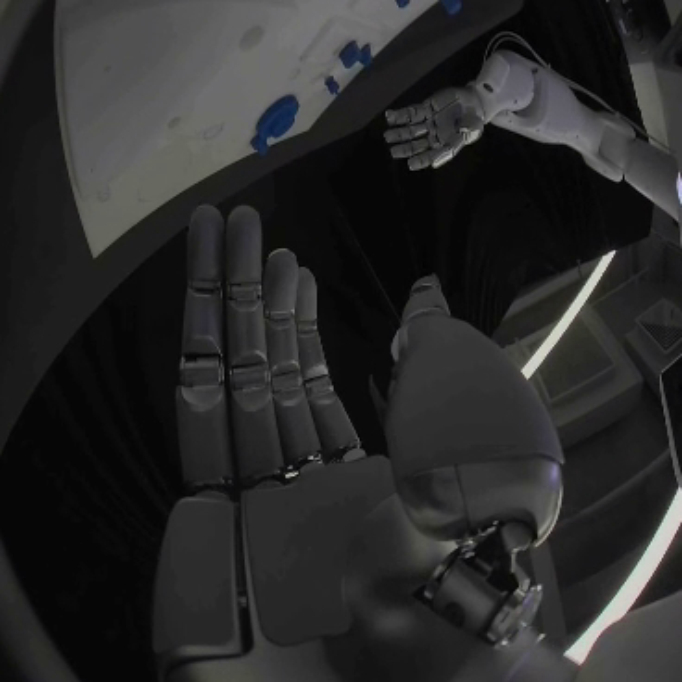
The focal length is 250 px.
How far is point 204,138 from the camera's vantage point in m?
0.194

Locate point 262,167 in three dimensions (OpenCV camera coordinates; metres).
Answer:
(-0.158, -0.263, 0.423)

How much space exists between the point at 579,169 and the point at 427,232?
0.901 metres

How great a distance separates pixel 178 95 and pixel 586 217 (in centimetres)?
160.5

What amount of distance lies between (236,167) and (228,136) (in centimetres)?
11.0

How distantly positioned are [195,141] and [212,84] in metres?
0.063

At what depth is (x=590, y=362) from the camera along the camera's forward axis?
1517 millimetres

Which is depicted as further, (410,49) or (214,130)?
(410,49)

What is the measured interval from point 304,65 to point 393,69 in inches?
12.06

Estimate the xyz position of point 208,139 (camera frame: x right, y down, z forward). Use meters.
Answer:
(-0.140, -0.159, 0.203)

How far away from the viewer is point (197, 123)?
0.545ft

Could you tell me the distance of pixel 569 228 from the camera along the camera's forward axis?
915 mm

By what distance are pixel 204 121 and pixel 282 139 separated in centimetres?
23.6

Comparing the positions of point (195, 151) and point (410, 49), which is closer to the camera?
point (195, 151)

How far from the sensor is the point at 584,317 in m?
1.671

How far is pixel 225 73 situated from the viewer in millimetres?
137

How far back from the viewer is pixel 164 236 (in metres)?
0.320

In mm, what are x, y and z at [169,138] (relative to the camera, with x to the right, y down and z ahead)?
(-146, -128, 151)

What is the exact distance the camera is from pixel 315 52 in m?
0.189

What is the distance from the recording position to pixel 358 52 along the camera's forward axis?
0.663 ft
